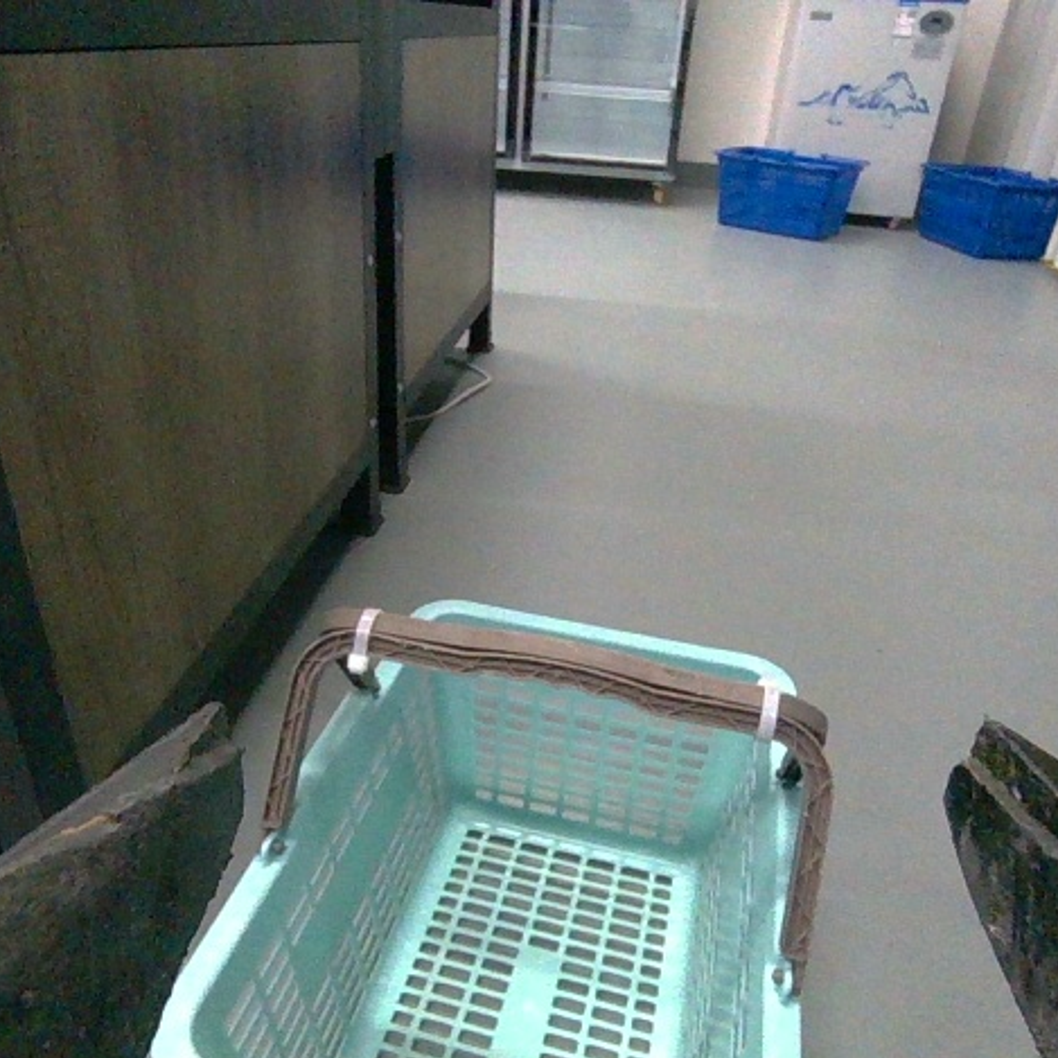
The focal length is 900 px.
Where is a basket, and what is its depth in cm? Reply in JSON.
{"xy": [540, 869], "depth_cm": 70.3}
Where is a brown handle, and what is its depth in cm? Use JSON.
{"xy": [662, 689], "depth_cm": 42.7}
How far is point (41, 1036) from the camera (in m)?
0.066
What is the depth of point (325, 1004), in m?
0.546
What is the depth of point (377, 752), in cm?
60.0
